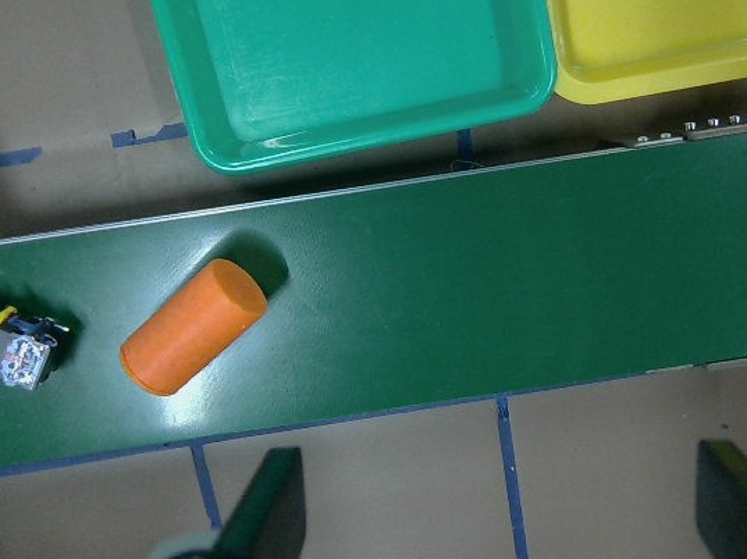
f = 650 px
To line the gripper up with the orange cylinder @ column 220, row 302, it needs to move 14.7 cm to the left.
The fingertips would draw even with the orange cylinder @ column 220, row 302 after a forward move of 22.2 cm.
